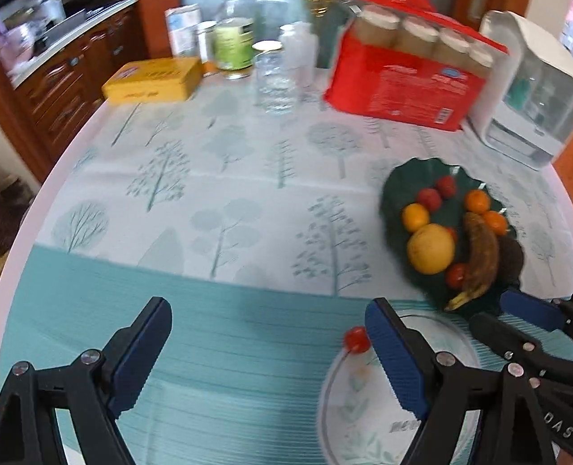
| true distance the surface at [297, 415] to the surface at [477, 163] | 19.7 inches |
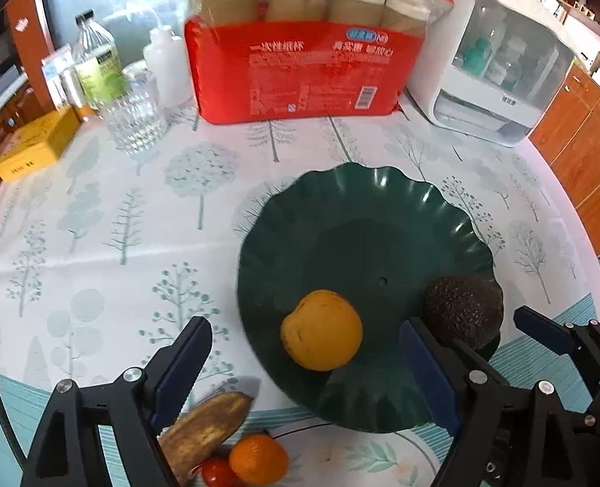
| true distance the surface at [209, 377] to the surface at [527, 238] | 16.2 inches |
